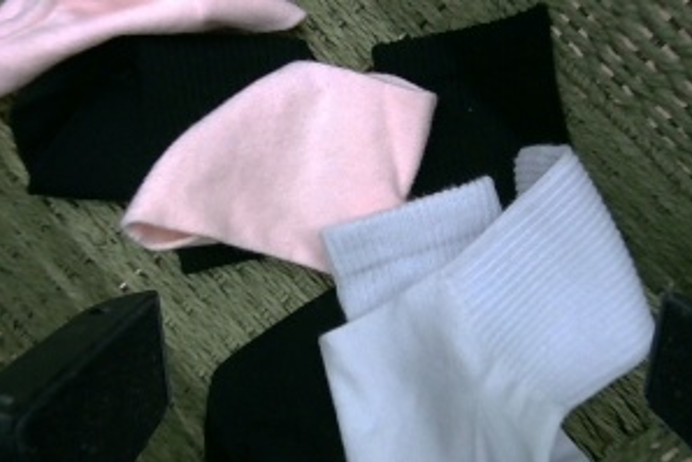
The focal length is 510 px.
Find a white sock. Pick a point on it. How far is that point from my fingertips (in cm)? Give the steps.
Where the fingertips would meet: pixel (401, 307), depth ≈ 11.2 cm
White sock: pixel (465, 365), depth ≈ 17.7 cm
Ahead = object depth − fingertip depth = 17.7 − 11.2 = 6.5 cm
Right of the fingertips ≈ 2.8 cm
Down from the fingertips ≈ 2.4 cm
Straight-line distance = √(ahead² + right² + down²) = √(6.5² + 2.8² + 2.4²) = 7.5 cm
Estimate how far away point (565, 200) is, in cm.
17.2
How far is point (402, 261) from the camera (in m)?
0.191
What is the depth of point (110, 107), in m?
0.210
